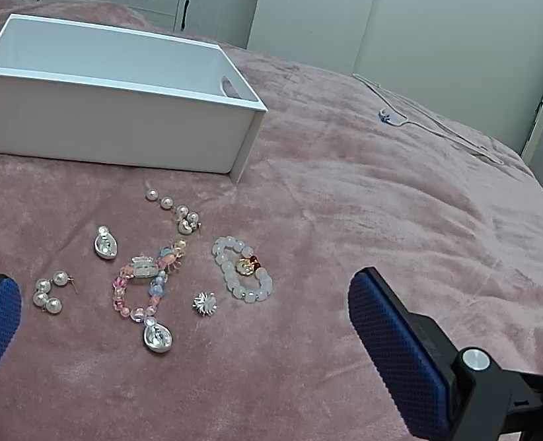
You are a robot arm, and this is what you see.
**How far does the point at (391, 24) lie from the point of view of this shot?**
125.3 cm

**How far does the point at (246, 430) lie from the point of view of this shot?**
24.6 cm

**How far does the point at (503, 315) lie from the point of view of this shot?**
38.1 cm

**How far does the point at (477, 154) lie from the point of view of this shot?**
73.2 cm

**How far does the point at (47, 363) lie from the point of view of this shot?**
23.0 cm

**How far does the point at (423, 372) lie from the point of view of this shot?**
8.2 cm

